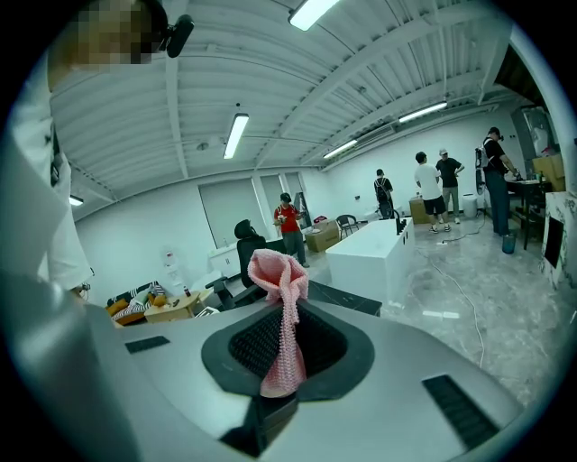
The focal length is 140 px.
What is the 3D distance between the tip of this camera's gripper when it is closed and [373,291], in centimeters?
145.2

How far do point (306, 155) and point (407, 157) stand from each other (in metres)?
3.108

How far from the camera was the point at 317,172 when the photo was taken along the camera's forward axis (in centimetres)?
517.7

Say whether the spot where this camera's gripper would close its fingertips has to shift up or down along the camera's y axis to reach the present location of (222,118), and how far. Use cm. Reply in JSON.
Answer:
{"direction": "up", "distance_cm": 186.1}

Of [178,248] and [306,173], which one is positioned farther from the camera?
[306,173]

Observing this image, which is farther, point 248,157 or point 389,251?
point 248,157

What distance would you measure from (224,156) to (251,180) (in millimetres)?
1494

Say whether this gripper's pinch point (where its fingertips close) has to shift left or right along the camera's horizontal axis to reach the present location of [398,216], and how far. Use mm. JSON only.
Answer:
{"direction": "right", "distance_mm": 1264}

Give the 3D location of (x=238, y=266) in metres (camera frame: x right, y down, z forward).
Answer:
(-1.232, 0.813, 2.980)

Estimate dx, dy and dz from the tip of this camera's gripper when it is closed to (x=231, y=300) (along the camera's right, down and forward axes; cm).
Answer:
(-24.4, 23.6, 39.7)

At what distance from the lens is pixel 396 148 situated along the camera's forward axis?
309.9cm

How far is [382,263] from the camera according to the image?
1027mm

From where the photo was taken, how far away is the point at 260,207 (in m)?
3.905

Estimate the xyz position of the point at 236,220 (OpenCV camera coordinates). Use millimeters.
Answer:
(-1481, -295, 3506)

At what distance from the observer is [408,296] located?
107.9cm

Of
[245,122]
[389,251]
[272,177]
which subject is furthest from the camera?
[272,177]

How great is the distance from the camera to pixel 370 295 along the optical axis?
122.3 centimetres

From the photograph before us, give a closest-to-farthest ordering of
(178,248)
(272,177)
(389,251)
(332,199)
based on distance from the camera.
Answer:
(389,251) → (178,248) → (272,177) → (332,199)

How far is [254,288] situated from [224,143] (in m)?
2.792

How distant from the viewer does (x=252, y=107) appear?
5.490 ft

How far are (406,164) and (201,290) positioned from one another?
18.991ft

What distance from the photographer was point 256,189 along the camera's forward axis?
12.590ft

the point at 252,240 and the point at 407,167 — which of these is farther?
the point at 407,167

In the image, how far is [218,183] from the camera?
326.5 cm

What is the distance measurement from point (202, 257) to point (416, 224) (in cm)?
551.5

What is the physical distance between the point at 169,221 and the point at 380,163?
241.61 inches

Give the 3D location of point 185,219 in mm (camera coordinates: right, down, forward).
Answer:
(-2526, -282, 2744)
